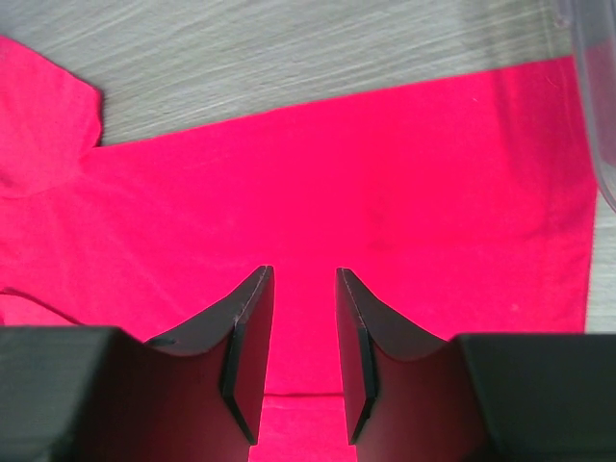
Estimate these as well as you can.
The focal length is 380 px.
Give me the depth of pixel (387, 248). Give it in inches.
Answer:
10.0 in.
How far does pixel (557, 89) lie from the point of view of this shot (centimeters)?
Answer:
20.6 cm.
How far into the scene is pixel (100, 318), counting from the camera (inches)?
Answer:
14.7 in.
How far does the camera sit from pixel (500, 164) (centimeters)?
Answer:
22.2 cm.
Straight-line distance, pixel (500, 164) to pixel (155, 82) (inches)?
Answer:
10.6 in.
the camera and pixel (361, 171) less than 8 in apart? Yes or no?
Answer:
No.
